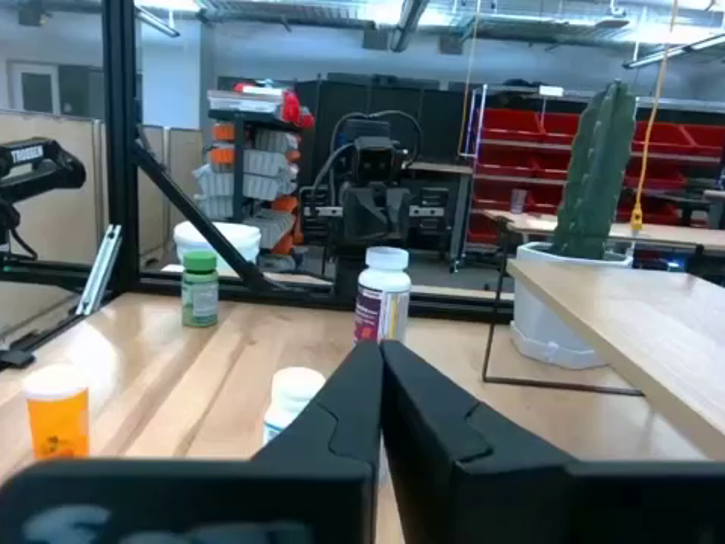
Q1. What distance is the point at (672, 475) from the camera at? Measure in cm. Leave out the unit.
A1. 3.6

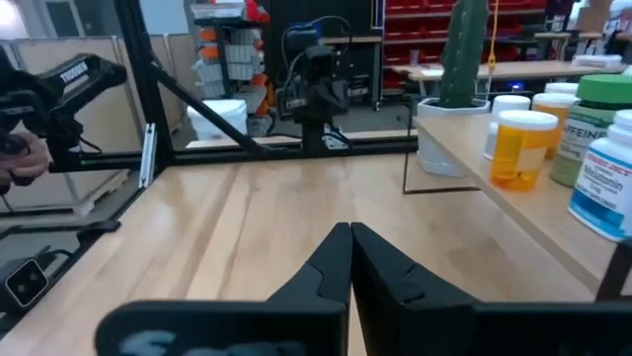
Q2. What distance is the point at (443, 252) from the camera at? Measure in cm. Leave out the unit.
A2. 44.3

